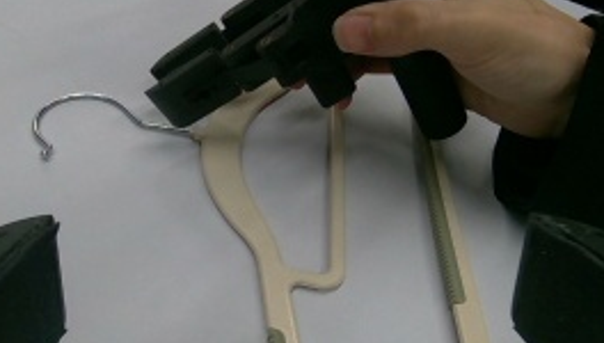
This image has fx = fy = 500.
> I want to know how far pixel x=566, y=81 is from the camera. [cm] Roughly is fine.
Estimated at 22 cm.
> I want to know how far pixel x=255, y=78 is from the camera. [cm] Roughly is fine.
Estimated at 22 cm.
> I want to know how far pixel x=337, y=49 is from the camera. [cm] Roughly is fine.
Estimated at 21 cm.
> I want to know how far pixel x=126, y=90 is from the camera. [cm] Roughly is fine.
Estimated at 26 cm.
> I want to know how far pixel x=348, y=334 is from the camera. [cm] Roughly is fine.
Estimated at 19 cm.
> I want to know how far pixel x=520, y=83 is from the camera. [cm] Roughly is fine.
Estimated at 22 cm.
